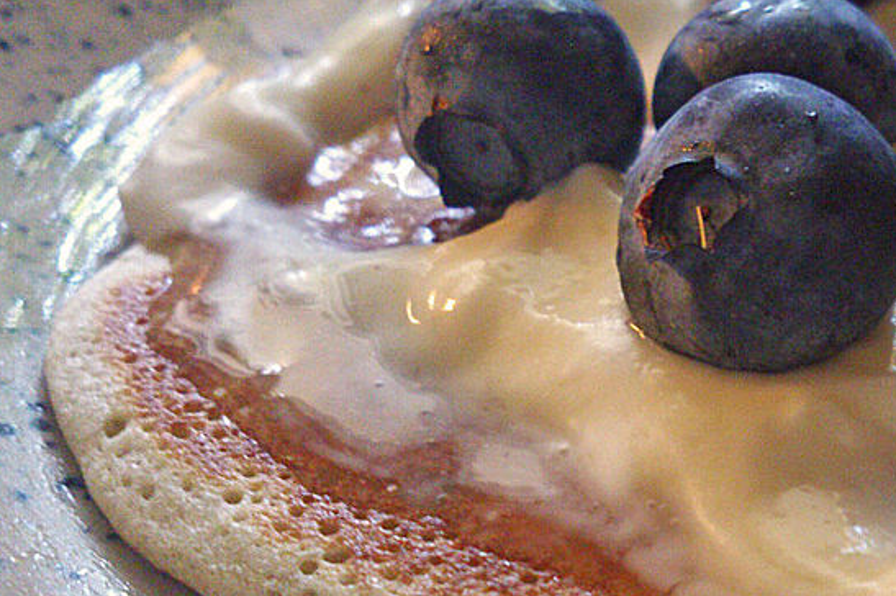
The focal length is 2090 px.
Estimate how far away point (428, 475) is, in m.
0.104
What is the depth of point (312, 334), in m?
0.111
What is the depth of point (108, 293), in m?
0.117
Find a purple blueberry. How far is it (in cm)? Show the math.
Position in the image: (762, 225)
Endpoints: (634, 323), (880, 136)
Size in pixels = sqrt((880 - 634)^2 + (323 - 136)^2) = 309 px
Actual size ≈ 1.5 cm
Depth = focal length * actual size / size in pixels = 2090 * 1.5 / 309 = 10.1 cm
